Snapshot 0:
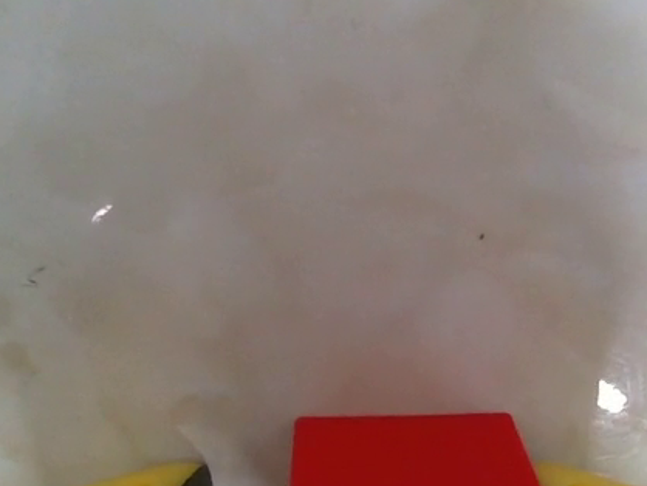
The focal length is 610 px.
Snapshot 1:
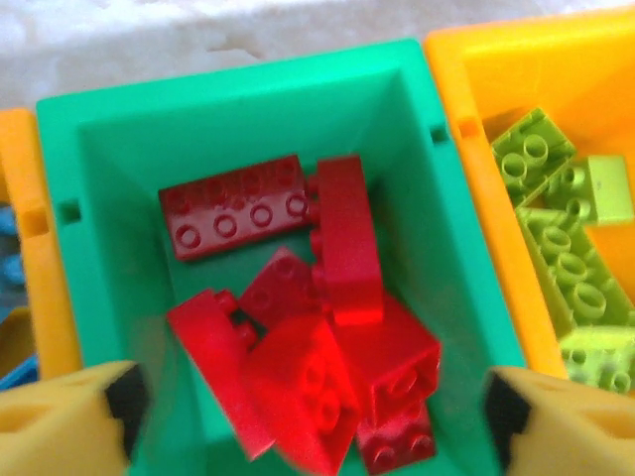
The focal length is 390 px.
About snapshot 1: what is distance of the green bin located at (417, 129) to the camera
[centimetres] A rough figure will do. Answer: roughly 13 centimeters
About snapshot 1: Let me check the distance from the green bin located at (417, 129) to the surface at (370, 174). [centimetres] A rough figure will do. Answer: roughly 5 centimeters
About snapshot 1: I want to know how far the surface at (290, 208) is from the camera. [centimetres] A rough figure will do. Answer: roughly 17 centimeters
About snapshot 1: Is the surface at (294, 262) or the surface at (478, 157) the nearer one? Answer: the surface at (478, 157)
